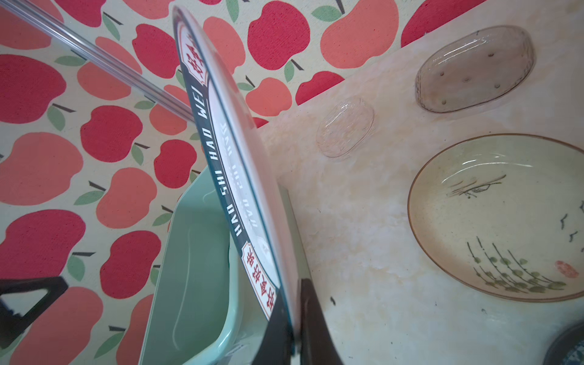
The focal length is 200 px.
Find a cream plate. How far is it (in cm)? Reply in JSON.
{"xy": [495, 199], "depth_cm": 25.7}
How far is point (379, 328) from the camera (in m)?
0.286
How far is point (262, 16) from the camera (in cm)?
50.1
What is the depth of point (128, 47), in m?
0.637
